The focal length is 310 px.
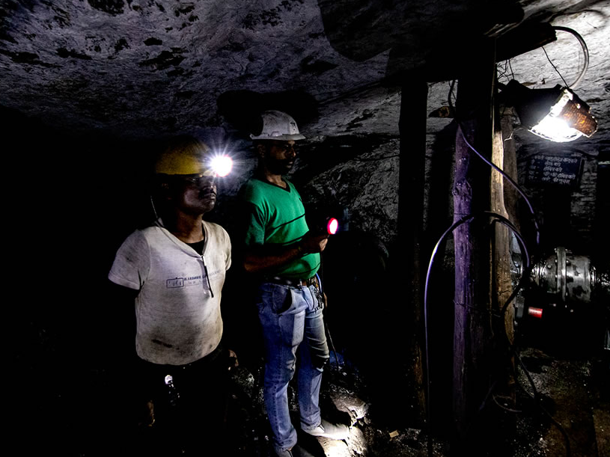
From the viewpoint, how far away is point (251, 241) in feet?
8.90

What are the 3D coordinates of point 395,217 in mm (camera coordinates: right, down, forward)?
(1816, -223, 5982)

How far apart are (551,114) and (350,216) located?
4.15m

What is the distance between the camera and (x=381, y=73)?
2.83 m

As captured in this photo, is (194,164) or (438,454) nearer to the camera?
(194,164)

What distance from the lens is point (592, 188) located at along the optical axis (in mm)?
5391

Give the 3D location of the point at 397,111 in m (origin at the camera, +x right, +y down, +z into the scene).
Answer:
(1.21, -1.51, 3.89)

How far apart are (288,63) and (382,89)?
1183 millimetres

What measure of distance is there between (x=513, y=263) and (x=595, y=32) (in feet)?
9.97

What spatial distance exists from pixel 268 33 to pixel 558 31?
2197mm

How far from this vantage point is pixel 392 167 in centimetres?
589

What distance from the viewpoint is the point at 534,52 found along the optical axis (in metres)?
2.61

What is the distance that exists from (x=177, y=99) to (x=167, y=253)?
1.55 m

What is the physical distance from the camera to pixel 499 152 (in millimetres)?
2476

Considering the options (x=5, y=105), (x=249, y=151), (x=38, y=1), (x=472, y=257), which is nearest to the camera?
(x=38, y=1)

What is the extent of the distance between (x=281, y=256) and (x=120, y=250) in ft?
3.98

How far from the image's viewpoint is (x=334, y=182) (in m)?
6.22

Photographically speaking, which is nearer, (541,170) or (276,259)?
(276,259)

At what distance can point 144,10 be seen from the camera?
184 cm

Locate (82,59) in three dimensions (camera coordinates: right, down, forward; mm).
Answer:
(-1541, -1182, 2272)

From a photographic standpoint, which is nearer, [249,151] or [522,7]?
[522,7]

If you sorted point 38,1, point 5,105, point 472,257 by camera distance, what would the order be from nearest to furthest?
point 38,1
point 472,257
point 5,105

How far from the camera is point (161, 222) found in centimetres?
252
